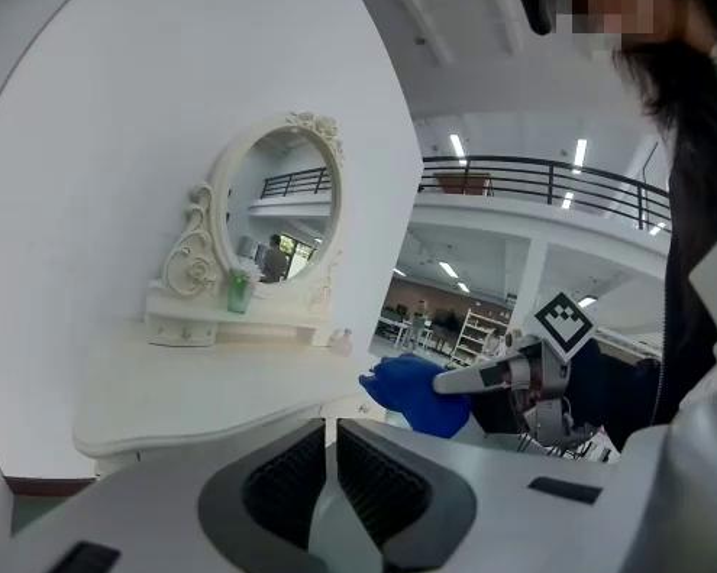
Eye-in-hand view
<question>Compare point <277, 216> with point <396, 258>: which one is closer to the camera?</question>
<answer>point <277, 216></answer>
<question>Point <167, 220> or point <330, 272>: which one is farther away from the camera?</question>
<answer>point <330, 272></answer>
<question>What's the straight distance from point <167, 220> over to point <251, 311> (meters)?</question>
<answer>0.376</answer>
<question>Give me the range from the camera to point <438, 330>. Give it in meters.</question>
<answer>6.138</answer>
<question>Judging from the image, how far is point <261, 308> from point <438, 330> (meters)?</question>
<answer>6.161</answer>
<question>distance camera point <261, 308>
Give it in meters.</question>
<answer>0.717</answer>
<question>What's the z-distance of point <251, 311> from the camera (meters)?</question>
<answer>0.660</answer>
